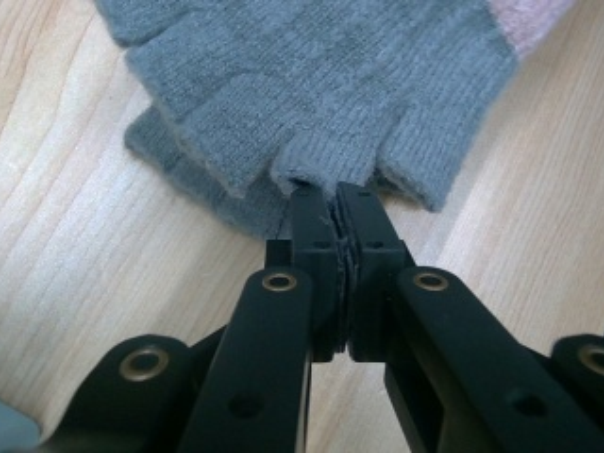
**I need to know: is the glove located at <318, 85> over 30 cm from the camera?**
No

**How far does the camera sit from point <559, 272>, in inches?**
6.6 in

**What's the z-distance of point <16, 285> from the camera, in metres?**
0.143 m

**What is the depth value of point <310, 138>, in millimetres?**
125 mm

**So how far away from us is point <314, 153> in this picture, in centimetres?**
12.2 cm

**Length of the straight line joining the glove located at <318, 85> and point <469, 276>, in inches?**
3.7 in

